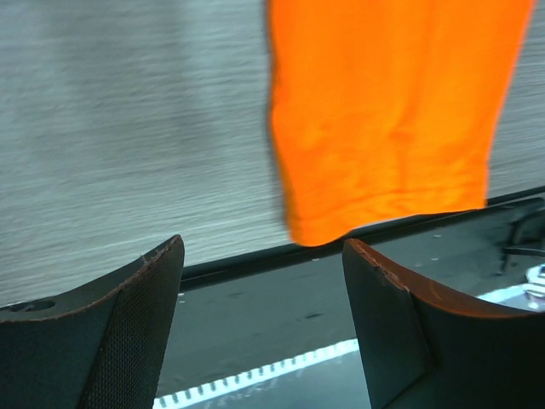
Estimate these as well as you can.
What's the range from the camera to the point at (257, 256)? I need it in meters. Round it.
0.25 meters
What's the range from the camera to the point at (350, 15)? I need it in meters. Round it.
0.20 meters
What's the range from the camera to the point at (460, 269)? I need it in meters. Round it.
0.33 meters
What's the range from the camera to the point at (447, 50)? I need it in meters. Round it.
0.22 meters
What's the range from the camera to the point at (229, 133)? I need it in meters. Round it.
0.20 meters
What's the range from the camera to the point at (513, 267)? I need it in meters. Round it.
0.36 meters
